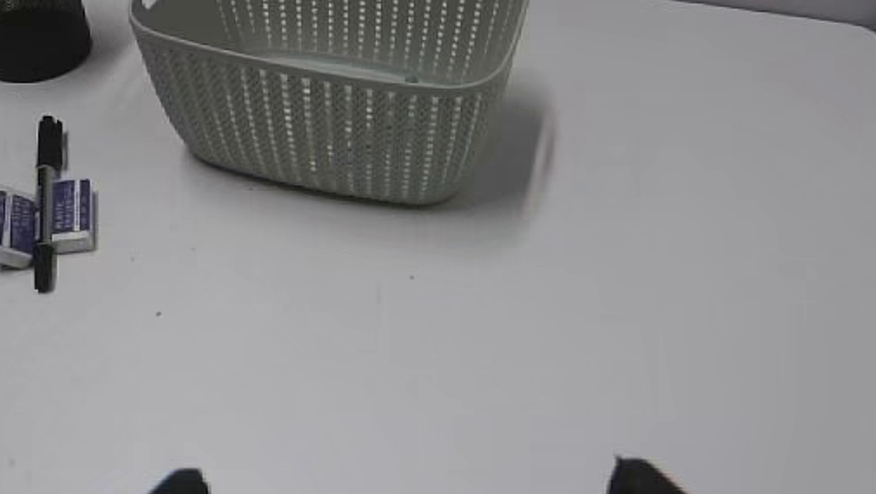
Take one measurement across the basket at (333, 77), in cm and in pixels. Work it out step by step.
Real size ~ 18.9 cm
Edges: (154, 88), (504, 88)
Size in the image = 504 - 154 = 350 px
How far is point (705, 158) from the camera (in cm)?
53.4
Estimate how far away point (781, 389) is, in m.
0.422
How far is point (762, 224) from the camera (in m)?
0.498
